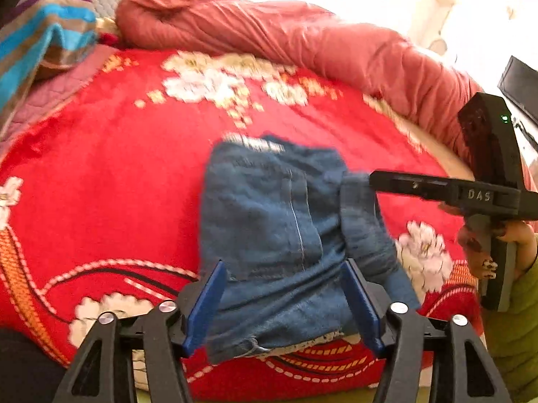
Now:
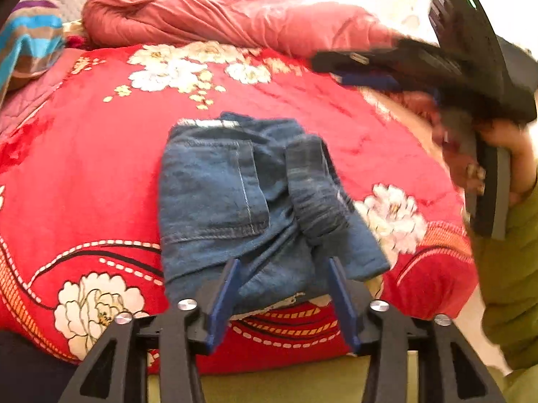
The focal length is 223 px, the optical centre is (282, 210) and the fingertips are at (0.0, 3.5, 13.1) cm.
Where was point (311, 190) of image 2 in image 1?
[364, 231]
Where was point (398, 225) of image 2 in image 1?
[428, 264]
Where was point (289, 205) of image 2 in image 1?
[340, 243]
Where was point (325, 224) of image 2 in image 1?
[377, 265]
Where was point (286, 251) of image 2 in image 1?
[332, 285]
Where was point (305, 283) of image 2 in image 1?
[345, 320]
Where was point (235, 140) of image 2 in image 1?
[288, 167]
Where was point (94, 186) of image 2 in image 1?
[122, 197]
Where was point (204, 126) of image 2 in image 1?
[254, 146]
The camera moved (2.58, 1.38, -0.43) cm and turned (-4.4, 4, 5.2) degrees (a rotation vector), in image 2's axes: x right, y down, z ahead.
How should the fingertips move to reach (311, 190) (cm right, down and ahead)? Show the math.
Same point in image 1: (364, 231)
Lens distortion: too large to triangulate
Depth ≈ 16.2 cm
Right of the camera = (x - centre x) × depth / focal length = (311 - 282) × 16.2 / 223 = 2.1 cm
Down from the camera = (y - centre y) × depth / focal length = (190 - 210) × 16.2 / 223 = -1.5 cm
Offset = (right, down, depth) - fingertips = (2.1, -1.5, 16.2) - (0.0, 3.5, 13.1) = (2.1, -5.0, 3.1) cm
Is that point where the fingertips would close? no
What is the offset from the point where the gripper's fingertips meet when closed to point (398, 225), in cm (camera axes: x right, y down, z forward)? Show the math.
Same point in image 1: (428, 264)
Lens distortion: too large to triangulate
Depth ≈ 24.5 cm
Right of the camera ≈ 14.1 cm
Down from the camera ≈ 1.9 cm
Offset = (right, down, depth) - fingertips = (14.1, 1.9, 24.5) - (0.0, 3.5, 13.1) = (14.1, -1.6, 11.4) cm
Is that point where the fingertips would close? no
